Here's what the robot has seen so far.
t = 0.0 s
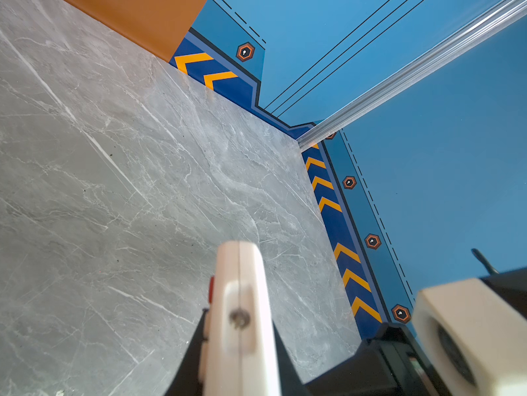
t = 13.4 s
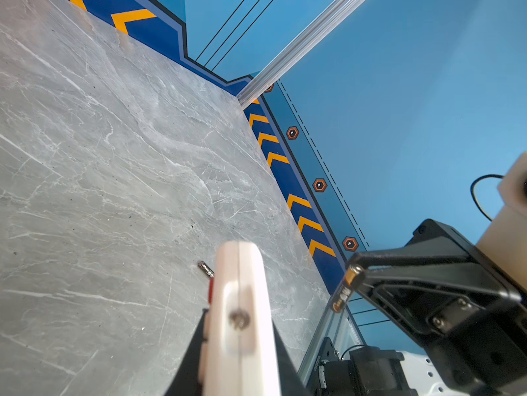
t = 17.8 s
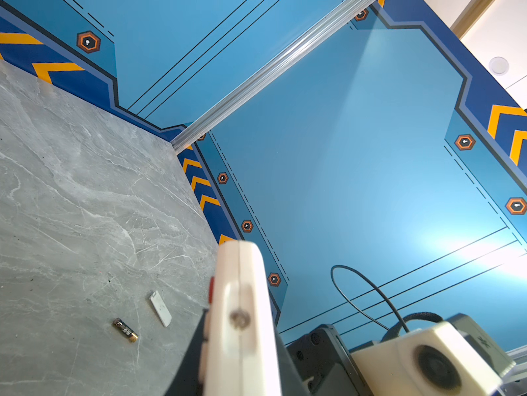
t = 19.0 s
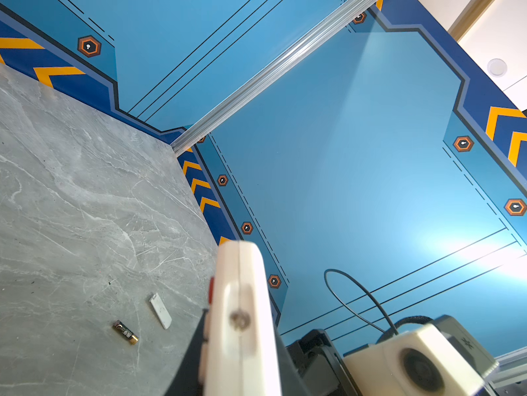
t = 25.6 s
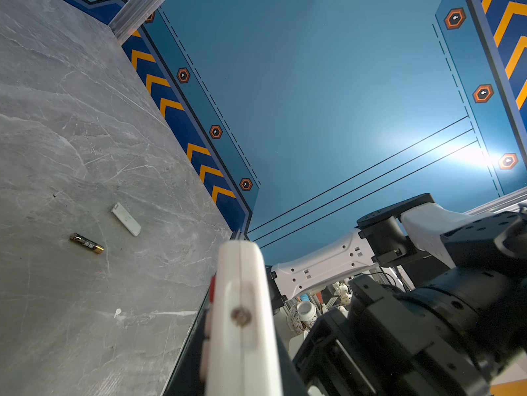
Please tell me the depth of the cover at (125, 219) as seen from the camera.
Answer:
14.0 inches
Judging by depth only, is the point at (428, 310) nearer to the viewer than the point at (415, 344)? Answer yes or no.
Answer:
no
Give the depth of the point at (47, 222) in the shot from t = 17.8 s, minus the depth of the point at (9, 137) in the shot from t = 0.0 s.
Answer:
2.9 inches
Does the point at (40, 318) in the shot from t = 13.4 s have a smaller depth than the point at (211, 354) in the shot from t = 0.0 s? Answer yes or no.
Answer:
no
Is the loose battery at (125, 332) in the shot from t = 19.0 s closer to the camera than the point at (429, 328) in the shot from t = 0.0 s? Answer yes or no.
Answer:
no
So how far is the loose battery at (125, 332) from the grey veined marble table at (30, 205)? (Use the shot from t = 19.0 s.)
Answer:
8.7 inches
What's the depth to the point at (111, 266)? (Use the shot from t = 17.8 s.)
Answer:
13.6 inches
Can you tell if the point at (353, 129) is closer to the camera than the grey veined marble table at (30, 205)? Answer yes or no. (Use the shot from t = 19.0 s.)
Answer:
no
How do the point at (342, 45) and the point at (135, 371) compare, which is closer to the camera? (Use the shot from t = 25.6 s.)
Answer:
the point at (135, 371)
